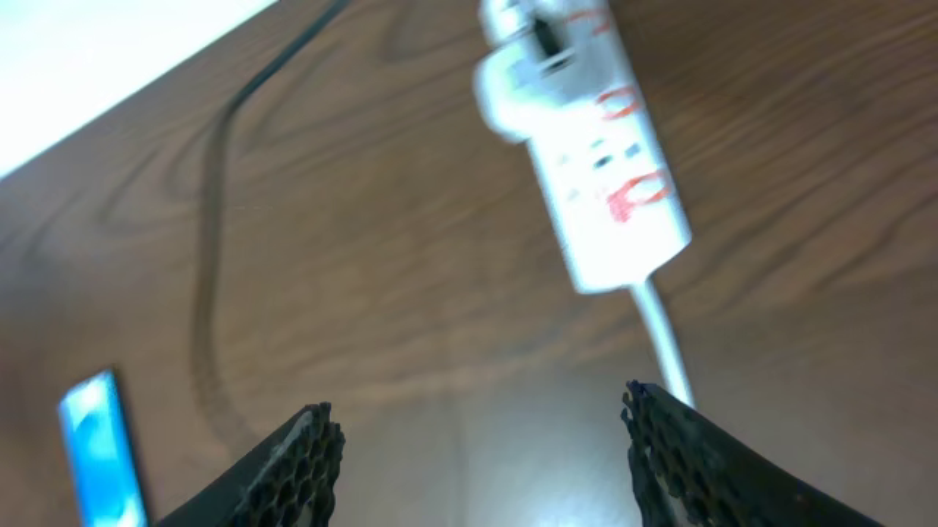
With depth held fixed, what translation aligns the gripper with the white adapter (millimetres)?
right by 52, up by 45

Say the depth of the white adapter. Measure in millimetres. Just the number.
269

